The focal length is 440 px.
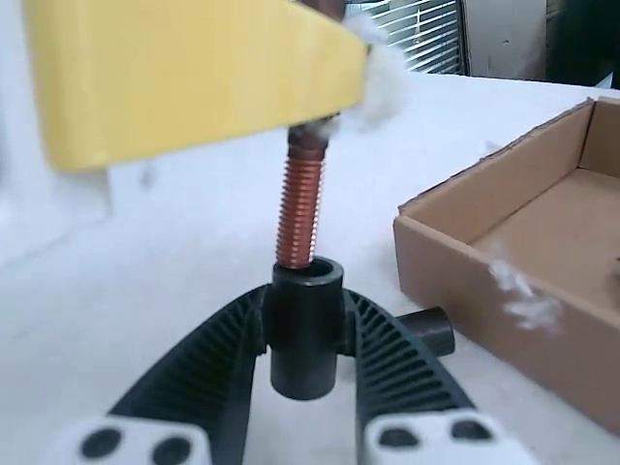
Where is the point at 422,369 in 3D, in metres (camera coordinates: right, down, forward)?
(0.022, 0.029, 0.092)

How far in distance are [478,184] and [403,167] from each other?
0.10 m

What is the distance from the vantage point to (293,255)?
10.9cm

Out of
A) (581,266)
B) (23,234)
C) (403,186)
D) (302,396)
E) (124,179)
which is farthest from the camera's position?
(124,179)

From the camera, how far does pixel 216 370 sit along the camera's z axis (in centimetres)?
9.2

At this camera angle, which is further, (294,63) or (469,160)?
(469,160)

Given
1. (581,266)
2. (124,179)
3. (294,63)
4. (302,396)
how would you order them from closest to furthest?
(294,63) < (302,396) < (581,266) < (124,179)

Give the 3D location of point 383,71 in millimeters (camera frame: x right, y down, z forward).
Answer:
(14, -35, 95)

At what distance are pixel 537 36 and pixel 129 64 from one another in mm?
1486

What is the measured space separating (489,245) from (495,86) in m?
0.26

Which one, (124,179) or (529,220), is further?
(124,179)

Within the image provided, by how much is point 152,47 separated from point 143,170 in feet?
1.12

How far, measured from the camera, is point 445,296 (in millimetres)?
175

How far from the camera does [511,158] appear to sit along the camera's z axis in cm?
21.6

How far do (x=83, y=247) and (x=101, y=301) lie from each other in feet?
0.21

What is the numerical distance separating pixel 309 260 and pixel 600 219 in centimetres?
18.5

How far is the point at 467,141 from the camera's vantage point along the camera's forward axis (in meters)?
0.33

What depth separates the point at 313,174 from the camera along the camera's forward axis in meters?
0.10

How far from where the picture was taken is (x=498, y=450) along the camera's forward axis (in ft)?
0.23

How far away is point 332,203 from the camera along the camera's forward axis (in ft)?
0.91

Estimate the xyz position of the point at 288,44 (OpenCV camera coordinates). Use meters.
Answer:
(-0.004, -0.027, 0.063)

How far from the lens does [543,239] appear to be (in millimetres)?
217
